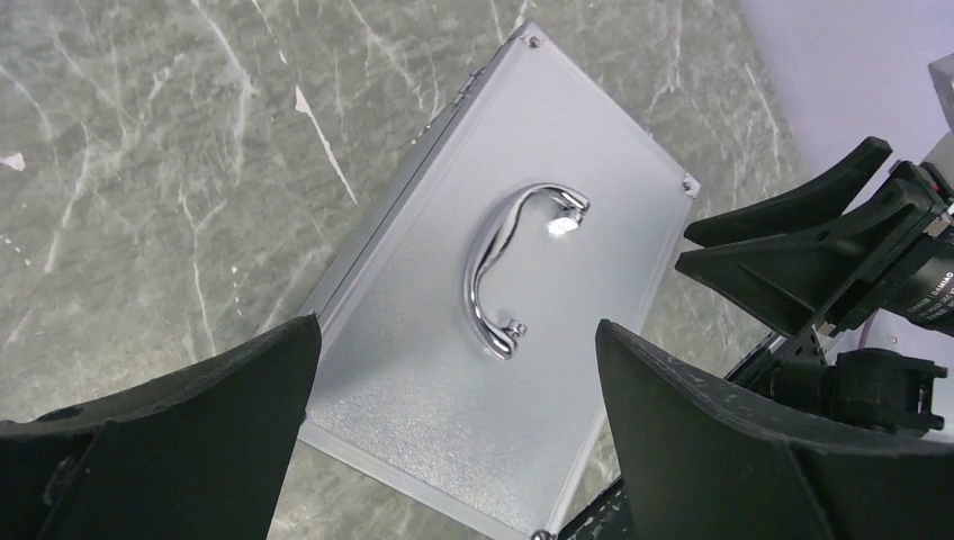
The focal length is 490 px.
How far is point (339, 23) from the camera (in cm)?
39.2
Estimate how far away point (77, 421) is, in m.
0.073
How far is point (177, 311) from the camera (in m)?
0.319
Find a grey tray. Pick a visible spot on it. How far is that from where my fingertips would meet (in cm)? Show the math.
Where the fingertips would meet: at (455, 330), depth ≈ 14.9 cm
Grey tray: at (465, 424), depth ≈ 22.9 cm
Forward = object depth - fingertip depth = 22.9 - 14.9 = 8.0 cm
Right of the fingertips ≈ 0.1 cm
Down from the fingertips ≈ 5.4 cm
Total distance = √(forward² + right² + down²) = √(8.0² + 0.1² + 5.4²) = 9.7 cm
